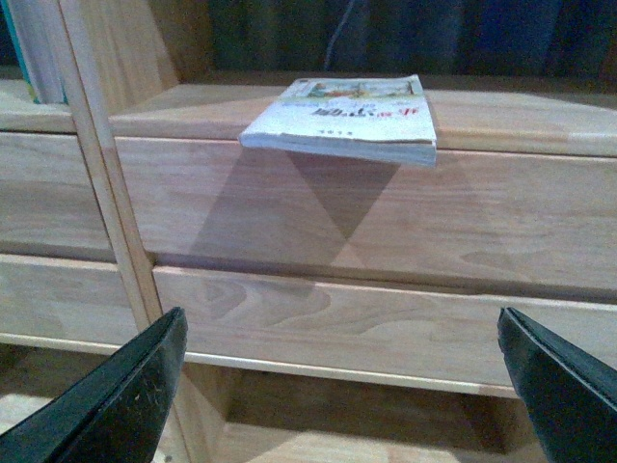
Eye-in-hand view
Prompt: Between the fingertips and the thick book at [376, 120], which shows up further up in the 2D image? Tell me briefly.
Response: In the 2D image, the thick book at [376, 120] appears further up.

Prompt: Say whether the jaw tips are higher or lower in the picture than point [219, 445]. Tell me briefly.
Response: In the picture, the jaw tips appear higher than point [219, 445].

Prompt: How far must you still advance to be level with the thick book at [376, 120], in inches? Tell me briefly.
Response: I'd say 9.1 in.

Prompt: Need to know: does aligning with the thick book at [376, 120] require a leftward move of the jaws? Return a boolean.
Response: False

